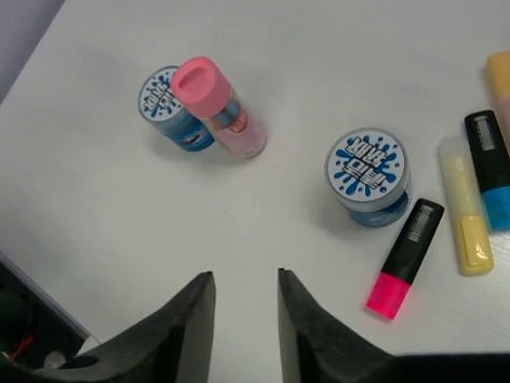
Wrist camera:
For the yellow marker at (475, 255), the width is 2.4 centimetres.
